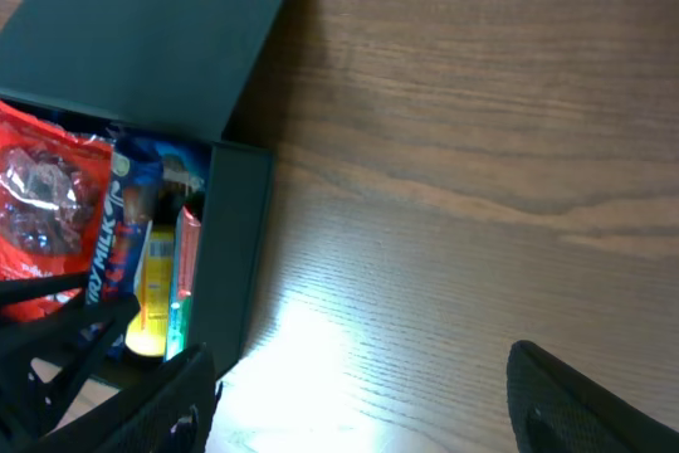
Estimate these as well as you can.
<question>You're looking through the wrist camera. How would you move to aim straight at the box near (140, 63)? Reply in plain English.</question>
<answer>The lateral and vertical move bringing the gripper in line with the box near (140, 63) is 5.6 inches to the left and 2.2 inches up.</answer>
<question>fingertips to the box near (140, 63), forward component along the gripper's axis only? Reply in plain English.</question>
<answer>In the gripper's forward direction, the gap from the tips to the box near (140, 63) measures 8.3 inches.</answer>
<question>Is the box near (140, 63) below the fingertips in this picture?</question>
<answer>No.</answer>
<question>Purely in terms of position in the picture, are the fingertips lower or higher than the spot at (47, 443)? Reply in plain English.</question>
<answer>In the picture, the fingertips appear higher than the spot at (47, 443).</answer>
